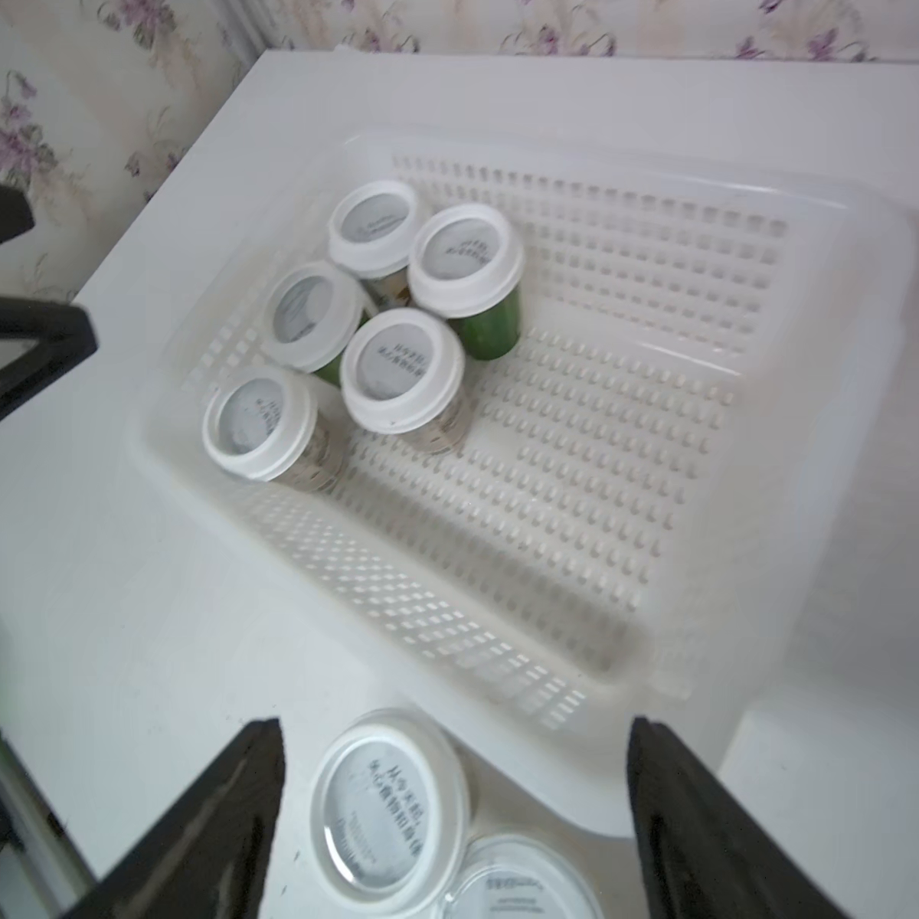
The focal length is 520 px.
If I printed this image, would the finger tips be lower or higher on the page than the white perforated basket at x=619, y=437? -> lower
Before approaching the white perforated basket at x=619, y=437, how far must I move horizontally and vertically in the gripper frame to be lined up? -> right by 0.106 metres / down by 0.044 metres
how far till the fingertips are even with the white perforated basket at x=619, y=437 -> 0.227 metres
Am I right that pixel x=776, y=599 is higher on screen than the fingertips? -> yes
